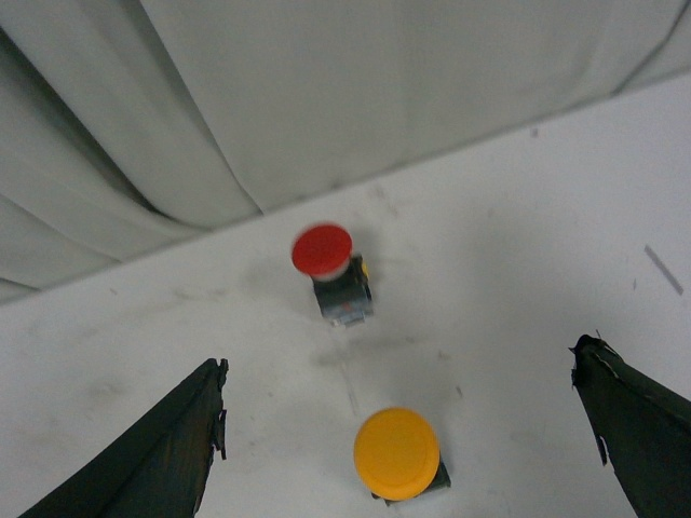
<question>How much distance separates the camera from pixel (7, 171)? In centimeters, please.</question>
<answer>Its depth is about 27.2 centimeters.</answer>
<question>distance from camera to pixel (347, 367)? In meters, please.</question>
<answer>About 0.297 meters.</answer>
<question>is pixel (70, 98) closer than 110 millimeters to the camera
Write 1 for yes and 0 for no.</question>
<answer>0</answer>
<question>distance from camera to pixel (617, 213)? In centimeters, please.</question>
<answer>31.1 centimeters or so.</answer>
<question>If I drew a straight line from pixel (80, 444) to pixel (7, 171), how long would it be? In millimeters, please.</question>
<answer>They're about 198 millimeters apart.</answer>
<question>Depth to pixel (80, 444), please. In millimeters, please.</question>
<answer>Looks like 314 millimeters.</answer>
